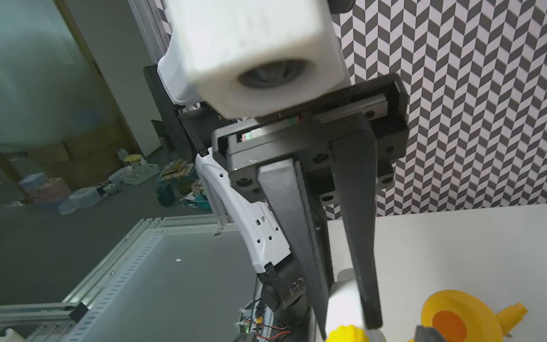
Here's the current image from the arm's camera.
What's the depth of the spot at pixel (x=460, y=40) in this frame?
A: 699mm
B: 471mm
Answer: B: 471mm
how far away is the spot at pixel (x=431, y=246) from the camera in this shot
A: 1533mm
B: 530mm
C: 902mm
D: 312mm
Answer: B: 530mm
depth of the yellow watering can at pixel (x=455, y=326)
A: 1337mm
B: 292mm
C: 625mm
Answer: B: 292mm
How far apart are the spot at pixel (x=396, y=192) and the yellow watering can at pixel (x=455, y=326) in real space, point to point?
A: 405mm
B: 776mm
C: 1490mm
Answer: A: 405mm
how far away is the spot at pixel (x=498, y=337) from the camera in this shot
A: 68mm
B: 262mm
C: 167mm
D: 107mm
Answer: B: 262mm
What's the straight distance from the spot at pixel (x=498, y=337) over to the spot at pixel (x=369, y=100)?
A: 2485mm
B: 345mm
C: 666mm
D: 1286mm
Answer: B: 345mm
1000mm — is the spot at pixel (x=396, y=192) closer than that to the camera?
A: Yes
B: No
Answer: A: Yes
